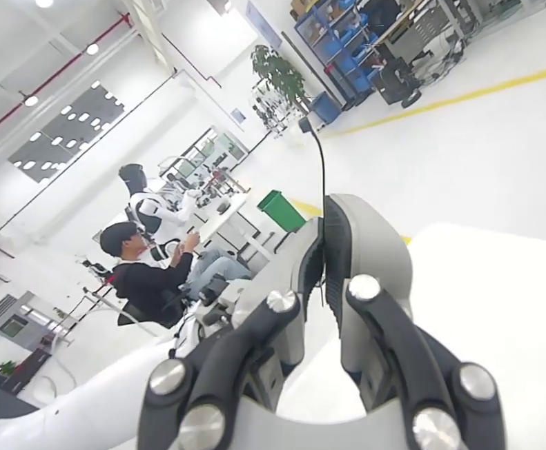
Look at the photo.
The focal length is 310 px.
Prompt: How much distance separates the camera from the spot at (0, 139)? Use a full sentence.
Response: The picture puts the spot at (0, 139) at a depth of 5.84 meters.

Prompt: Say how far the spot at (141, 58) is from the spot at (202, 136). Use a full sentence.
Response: In the real scene, the spot at (141, 58) and the spot at (202, 136) are separated by 1.81 meters, point to point.

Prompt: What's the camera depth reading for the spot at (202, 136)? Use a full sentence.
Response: The distance from the camera to the spot at (202, 136) is 6.38 meters.

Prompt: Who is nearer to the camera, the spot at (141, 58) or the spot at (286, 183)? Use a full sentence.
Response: Depth-wise, of the spot at (141, 58) and the spot at (286, 183), the nearer is the spot at (286, 183).

